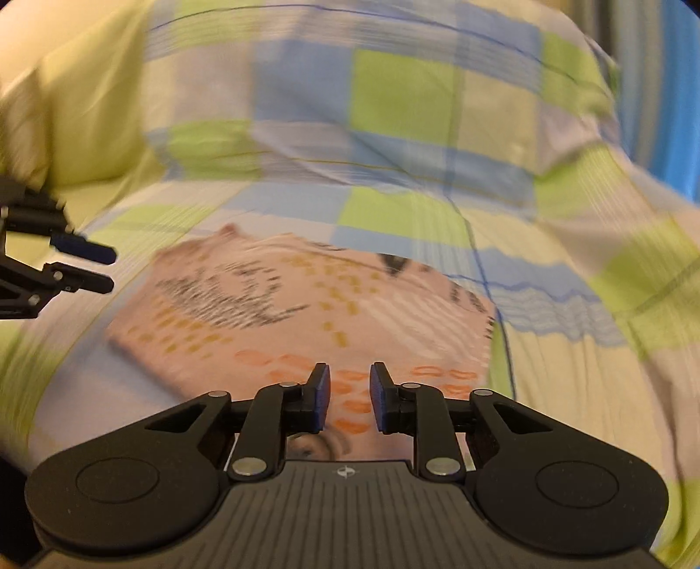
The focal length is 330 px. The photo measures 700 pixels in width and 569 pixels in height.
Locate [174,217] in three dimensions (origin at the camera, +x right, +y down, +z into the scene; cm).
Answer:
(-24.1, -11.2, 39.8)

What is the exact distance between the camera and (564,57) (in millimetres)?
366

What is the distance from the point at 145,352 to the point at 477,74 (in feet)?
1.91

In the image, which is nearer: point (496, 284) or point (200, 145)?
point (496, 284)

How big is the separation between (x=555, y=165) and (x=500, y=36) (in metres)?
0.25

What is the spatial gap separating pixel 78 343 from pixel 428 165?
54.5cm

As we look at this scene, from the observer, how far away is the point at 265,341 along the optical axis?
0.21 meters

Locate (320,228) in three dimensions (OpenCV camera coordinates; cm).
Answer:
(-3.5, -8.5, 38.9)

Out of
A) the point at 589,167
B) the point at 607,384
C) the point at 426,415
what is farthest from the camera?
the point at 589,167

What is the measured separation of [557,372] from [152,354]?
11.91 inches

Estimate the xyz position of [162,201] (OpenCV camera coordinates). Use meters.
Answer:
(-0.301, -0.158, 0.453)

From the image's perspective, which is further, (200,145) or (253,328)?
(200,145)

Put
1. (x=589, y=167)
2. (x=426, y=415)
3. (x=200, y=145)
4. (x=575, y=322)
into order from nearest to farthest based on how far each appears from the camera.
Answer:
(x=426, y=415) → (x=575, y=322) → (x=589, y=167) → (x=200, y=145)

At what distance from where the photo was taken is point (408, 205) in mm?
464

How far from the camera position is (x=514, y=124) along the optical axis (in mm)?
448

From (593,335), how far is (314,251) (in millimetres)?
277

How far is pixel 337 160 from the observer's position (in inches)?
20.11

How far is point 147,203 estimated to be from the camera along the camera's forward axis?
1.482ft

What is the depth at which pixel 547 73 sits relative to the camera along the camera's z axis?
389 millimetres

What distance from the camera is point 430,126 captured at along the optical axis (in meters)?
0.47

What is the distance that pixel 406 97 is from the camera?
1.478ft

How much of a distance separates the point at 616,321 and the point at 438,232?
0.25 metres

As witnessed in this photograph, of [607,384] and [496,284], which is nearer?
[607,384]
